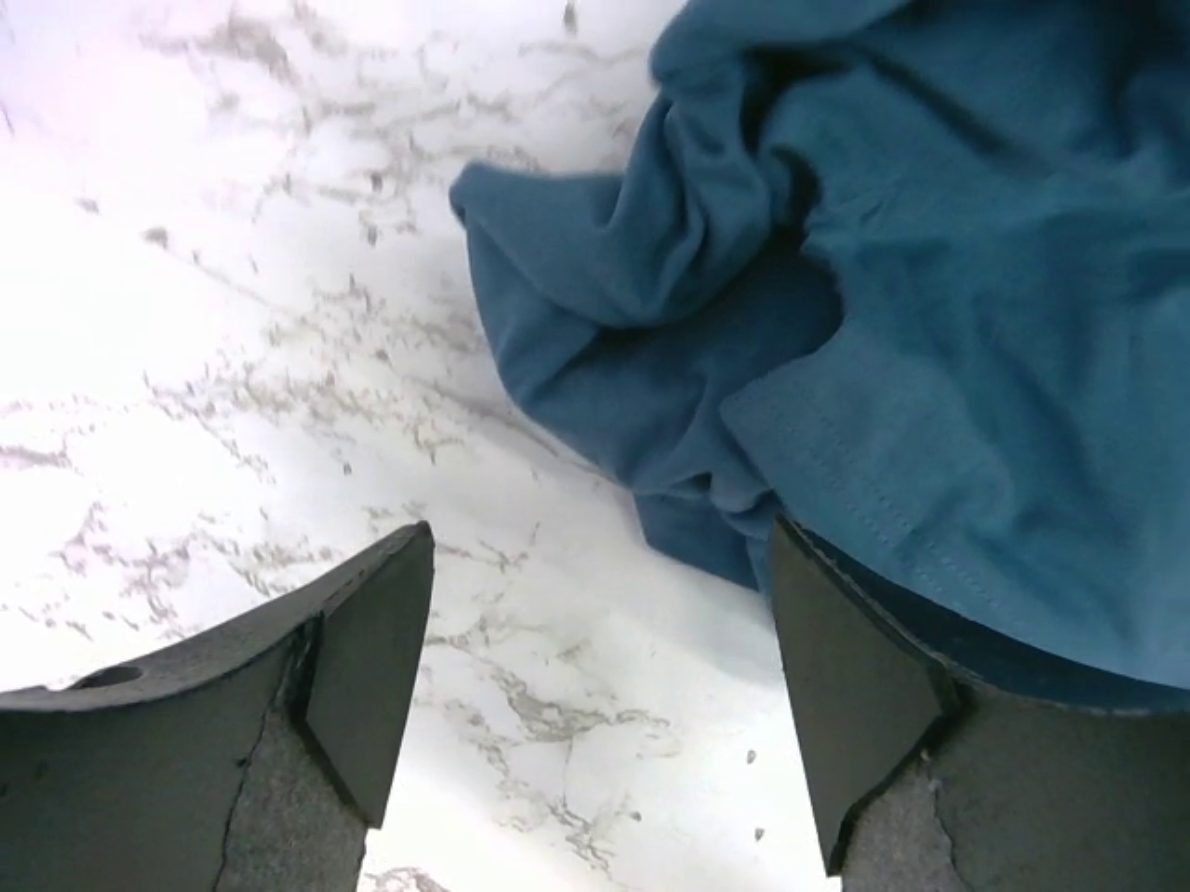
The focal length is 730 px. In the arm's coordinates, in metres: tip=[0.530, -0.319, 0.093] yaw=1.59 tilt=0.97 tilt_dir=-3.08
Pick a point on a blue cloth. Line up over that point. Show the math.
Blue cloth: at (869, 190)
Going straight down, the gripper lands at: (616, 532)
Error right in the image: about 0.059 m
Error up in the image: about 0.074 m
Image right, in the arm's axes = (cos(yaw), sin(yaw)) = (cos(1.59), sin(1.59)) = (-0.019, 1.000)
Image up, in the arm's axes = (-sin(yaw), cos(yaw)) = (-1.000, -0.019)
Move = error right * image right + error up * image up = 0.059 * (-0.019, 1.000) + 0.074 * (-1.000, -0.019) = (-0.075, 0.058) m
Goal = tip + move = (0.530, -0.319) + (-0.075, 0.058) = (0.455, -0.261) m
Distance to move = sqrt((-0.075)^2 + 0.058^2) = 0.095 m
Lined up to begin with (within 0.02 m)? 0.095 >= 0.02, so no
